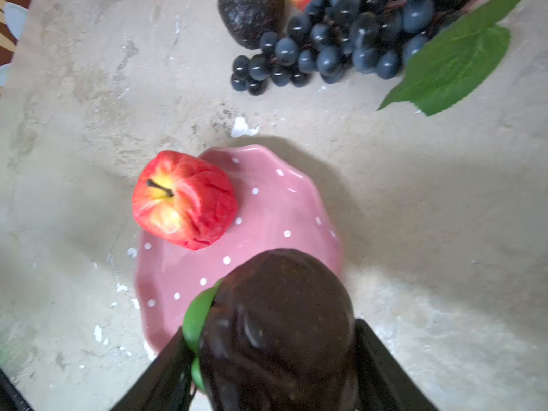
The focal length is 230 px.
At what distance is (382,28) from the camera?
0.153 m

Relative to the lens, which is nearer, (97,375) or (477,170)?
(477,170)

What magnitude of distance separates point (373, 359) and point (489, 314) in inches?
5.13

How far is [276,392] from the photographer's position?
63mm

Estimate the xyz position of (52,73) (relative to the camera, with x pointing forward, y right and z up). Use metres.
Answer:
(0.377, -0.375, 0.208)

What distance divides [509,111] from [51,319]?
512mm

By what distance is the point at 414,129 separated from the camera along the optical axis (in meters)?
0.179

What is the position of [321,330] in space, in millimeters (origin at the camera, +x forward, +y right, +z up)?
(72, 15, -36)

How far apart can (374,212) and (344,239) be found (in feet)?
0.099

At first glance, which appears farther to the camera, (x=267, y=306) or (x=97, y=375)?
(x=97, y=375)

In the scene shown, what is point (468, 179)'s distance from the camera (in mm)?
163

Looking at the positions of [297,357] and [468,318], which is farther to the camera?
[468,318]

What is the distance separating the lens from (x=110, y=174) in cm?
29.2

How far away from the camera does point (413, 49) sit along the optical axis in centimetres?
15.3

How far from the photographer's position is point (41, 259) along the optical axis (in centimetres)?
31.9

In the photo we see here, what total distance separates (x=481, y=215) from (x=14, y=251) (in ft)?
1.890

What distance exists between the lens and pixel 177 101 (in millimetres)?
268

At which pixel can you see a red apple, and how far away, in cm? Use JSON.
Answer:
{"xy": [184, 199], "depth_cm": 15.2}

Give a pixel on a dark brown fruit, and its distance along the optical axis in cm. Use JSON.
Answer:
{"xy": [282, 313], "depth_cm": 7.3}
